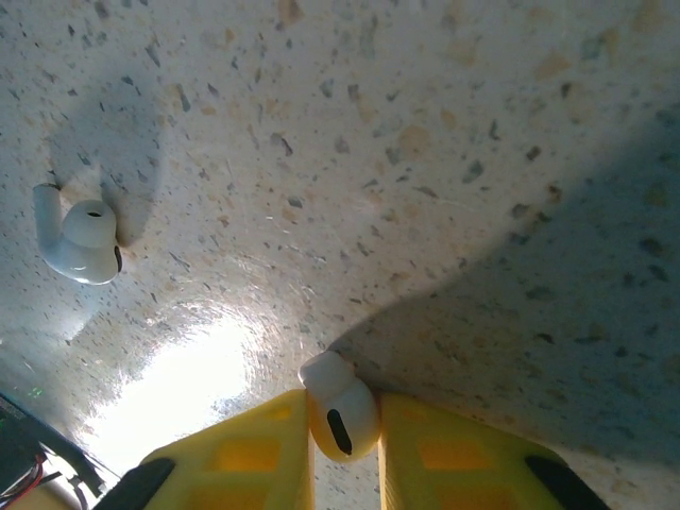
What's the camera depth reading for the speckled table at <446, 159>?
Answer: It's 5.6 centimetres away.
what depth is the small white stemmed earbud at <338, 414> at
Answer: Looks like 8.2 centimetres.
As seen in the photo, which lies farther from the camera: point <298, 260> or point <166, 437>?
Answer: It's point <166, 437>.
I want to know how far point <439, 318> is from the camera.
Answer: That's 7.2 centimetres.
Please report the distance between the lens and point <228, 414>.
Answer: Approximately 14.2 centimetres.
